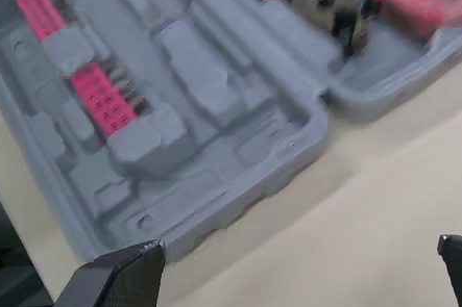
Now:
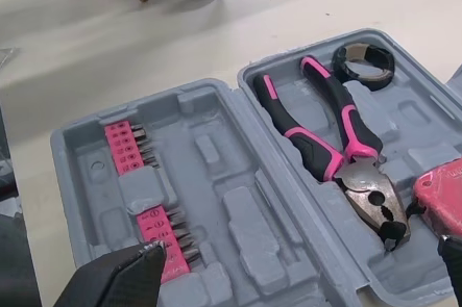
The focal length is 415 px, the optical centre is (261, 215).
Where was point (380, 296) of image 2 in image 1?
[343, 95]
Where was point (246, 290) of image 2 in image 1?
[203, 127]
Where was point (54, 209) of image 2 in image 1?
out of view
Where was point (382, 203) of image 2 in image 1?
[332, 5]
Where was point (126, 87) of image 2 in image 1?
out of view
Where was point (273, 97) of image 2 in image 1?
out of view
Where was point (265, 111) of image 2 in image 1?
out of view
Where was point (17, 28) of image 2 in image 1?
out of view
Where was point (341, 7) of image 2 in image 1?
out of view
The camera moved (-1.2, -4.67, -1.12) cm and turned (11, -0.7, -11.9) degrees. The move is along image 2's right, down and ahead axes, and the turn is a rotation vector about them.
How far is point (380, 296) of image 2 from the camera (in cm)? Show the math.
In image 1: (343, 95)
Lens distortion: small
With the camera's turn undone = (343, 95) rotated by (-11, 0.7, 11.9) degrees = (360, 196)
Parallax in y = 196 - 296 = -100 px
Pixels from centre = 196 - 215 = -19 px
Depth = (focal length · move down - pixels from centre · move ahead) / parallax = (415 · (-4.67) - (-19) · (-1.12)) / (-100) = (-1938.05 - 21.28) / (-100) = -1959.33 / (-100) = 19.6 cm
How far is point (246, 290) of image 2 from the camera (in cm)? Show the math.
In image 1: (203, 127)
Lens distortion: small
With the camera's turn undone = (203, 127) rotated by (-11, 0.7, 11.9) degrees = (220, 198)
Parallax in y = 198 - 290 = -92 px
Pixels from centre = 198 - 215 = -17 px
Depth = (focal length · move down - pixels from centre · move ahead) / parallax = (415 · (-4.67) - (-17) · (-1.12)) / (-92) = (-1938.05 - 19.04) / (-92) = -1957.09 / (-92) = 21.3 cm
